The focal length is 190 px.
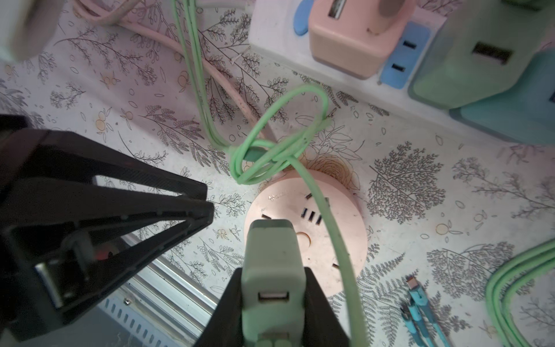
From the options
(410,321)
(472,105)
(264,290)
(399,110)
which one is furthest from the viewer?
(410,321)

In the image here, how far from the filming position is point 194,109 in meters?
0.187

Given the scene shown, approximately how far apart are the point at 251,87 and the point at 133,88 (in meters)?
0.126

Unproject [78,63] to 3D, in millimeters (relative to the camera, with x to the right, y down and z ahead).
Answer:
(-209, -105, 206)

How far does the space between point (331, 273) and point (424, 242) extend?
0.084 metres

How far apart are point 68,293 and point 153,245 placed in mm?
35

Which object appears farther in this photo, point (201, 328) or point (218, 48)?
point (201, 328)

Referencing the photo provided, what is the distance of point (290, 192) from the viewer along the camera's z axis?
5.96 inches

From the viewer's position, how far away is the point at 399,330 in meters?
0.185

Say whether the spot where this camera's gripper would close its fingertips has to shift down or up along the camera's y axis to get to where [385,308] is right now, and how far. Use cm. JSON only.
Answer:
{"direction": "down", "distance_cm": 7.3}

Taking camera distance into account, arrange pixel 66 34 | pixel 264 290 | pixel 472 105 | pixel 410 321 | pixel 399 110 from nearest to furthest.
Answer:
pixel 264 290
pixel 472 105
pixel 399 110
pixel 410 321
pixel 66 34

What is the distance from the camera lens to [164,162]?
0.206 m

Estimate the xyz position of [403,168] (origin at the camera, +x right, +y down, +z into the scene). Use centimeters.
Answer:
(10.5, -0.1, 15.7)

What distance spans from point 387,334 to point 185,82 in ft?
0.979

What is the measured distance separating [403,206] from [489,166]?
63 mm

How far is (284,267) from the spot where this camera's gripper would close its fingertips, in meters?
0.024

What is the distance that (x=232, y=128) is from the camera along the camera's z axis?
18.3 cm

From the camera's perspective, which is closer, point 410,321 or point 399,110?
point 399,110

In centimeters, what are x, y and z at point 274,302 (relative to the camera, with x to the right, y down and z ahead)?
(0.0, 4.8, 7.5)

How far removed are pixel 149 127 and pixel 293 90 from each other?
154 mm

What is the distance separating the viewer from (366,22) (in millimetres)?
82

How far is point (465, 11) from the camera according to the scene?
82mm

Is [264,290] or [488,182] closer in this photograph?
[264,290]

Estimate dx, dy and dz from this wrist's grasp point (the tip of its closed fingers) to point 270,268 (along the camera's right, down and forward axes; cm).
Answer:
(0.0, -1.4, -1.9)

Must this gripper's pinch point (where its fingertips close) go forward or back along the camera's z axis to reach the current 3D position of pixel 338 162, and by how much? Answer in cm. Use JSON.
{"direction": "forward", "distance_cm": 7.3}

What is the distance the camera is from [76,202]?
0.239 ft

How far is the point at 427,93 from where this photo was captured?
10.3 centimetres
